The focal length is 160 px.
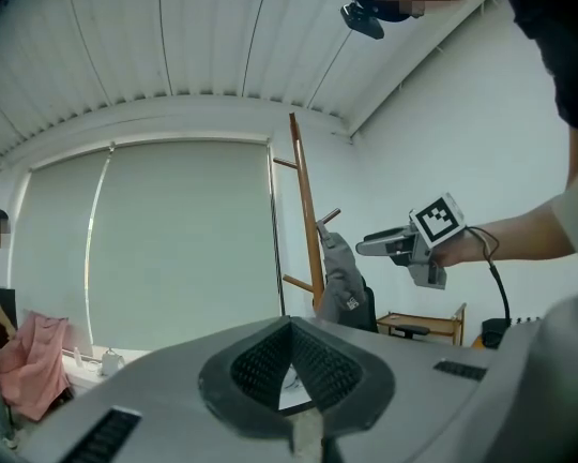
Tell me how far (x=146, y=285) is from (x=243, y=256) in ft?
3.055

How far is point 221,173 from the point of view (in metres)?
1.578

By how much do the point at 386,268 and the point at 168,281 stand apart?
7.185 feet

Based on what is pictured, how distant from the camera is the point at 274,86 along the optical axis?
1.450 meters

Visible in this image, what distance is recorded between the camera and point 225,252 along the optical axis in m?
1.415

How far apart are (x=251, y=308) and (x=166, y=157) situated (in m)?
1.801

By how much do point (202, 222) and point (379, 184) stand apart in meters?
1.959

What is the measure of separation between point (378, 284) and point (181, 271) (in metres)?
1.924

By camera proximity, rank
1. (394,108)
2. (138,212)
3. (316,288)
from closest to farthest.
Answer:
(316,288) → (138,212) → (394,108)

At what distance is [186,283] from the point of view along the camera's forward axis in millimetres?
1238

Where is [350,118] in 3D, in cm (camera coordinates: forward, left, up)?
(185.1, -82.7, 152.4)

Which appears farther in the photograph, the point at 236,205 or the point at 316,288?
the point at 236,205

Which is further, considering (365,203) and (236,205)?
(365,203)

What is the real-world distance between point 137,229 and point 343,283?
5.724 feet

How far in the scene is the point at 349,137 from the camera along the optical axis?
204.8 centimetres

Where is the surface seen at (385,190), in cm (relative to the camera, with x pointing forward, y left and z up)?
(166.5, -110.5, 47.3)

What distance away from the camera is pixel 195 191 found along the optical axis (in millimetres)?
1450

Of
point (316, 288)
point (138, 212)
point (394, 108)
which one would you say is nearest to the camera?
point (316, 288)

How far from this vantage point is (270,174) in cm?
174.7

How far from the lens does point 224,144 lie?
167.1 cm

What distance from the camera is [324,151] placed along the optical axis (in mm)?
1802

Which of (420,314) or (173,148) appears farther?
(173,148)

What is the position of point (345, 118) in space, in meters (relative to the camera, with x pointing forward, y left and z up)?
(1.940, -0.786, 1.586)
